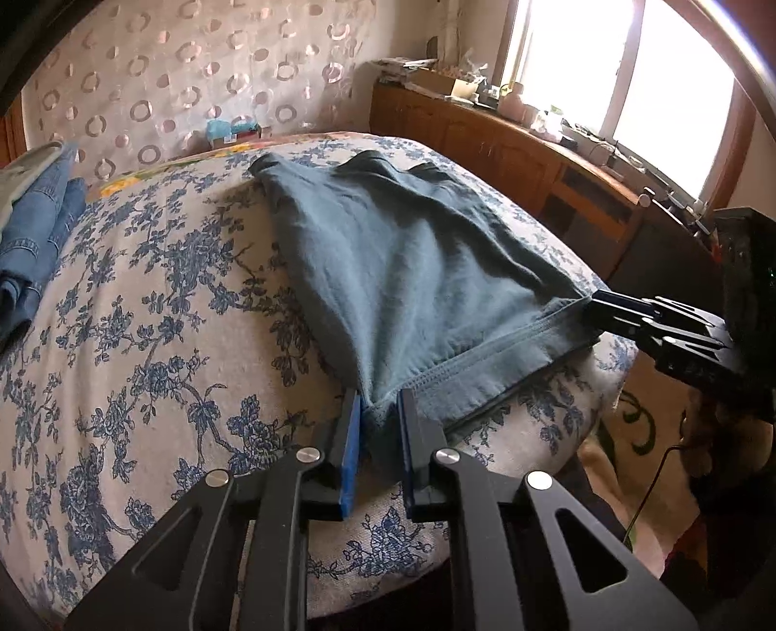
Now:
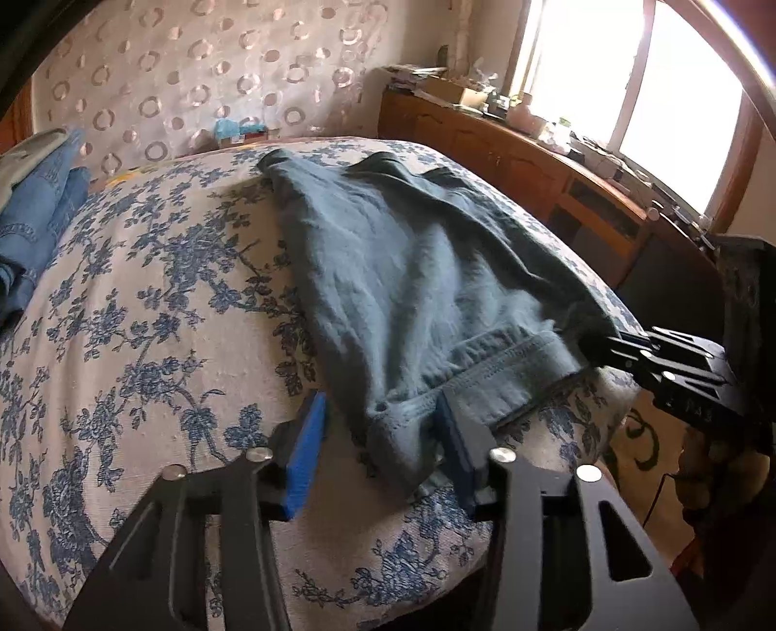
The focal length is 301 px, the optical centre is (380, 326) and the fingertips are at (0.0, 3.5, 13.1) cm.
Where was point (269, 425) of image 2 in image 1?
[268, 414]
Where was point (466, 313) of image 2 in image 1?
[449, 304]
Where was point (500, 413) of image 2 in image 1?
[476, 403]
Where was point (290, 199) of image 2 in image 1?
[281, 203]
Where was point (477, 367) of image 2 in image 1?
[456, 358]
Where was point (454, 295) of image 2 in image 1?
[438, 287]
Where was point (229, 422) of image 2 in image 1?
[231, 412]
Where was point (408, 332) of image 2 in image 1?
[394, 323]
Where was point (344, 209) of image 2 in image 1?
[332, 210]
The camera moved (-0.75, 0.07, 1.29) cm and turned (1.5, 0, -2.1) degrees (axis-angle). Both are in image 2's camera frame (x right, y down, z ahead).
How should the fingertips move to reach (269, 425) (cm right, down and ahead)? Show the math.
Same point in image 1: (268, 414)
Lens distortion: small
With the camera's turn undone = (268, 414) rotated by (-1.5, 0, 2.1) degrees = (264, 418)
Disparity in y = 418 − 425 = -7 px, too small to triangulate
Depth ≈ 11.5 cm
Right of the camera ≈ -4.6 cm
Down from the camera ≈ 4.1 cm
From the fingertips = (right, down, depth) − fingertips = (-4.6, 4.1, 11.5) − (0.0, 3.5, 13.1) = (-4.6, 0.6, -1.6) cm
Between the fingers? maybe
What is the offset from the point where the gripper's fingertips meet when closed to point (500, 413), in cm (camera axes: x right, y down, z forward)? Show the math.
Same point in image 1: (476, 403)
Lens distortion: too large to triangulate
Depth ≈ 12.3 cm
Right of the camera ≈ 5.4 cm
Down from the camera ≈ 3.9 cm
From the fingertips = (right, down, depth) − fingertips = (5.4, 3.9, 12.3) − (0.0, 3.5, 13.1) = (5.4, 0.4, -0.8) cm
Between the fingers? no
